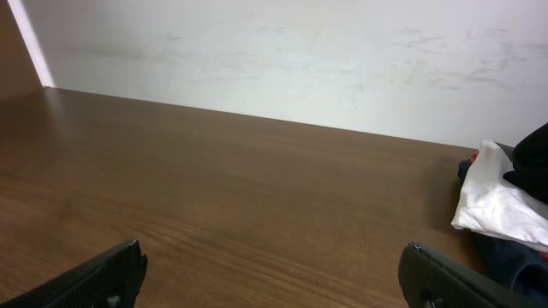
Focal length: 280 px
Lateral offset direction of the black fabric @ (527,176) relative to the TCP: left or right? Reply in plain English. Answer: From what I can see, right.
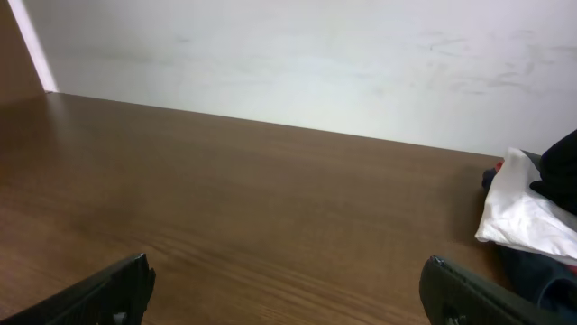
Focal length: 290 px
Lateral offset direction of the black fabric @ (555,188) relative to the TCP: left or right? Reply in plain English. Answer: From what I can see, right.
